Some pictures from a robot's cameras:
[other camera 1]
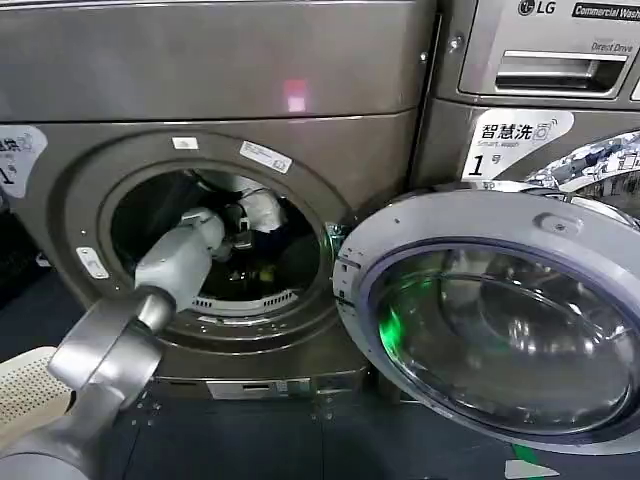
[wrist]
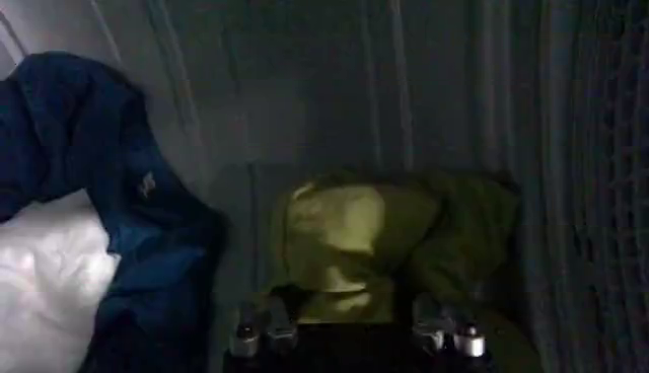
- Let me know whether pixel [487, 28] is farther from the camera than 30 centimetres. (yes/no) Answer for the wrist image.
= No.
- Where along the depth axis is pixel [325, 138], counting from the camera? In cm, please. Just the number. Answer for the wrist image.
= 22.7
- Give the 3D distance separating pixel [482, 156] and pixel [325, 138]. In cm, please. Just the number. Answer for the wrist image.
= 10.0
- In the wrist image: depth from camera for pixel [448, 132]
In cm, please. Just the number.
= 21.0
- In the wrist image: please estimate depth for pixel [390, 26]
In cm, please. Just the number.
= 20.2
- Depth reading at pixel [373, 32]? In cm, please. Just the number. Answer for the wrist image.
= 20.7
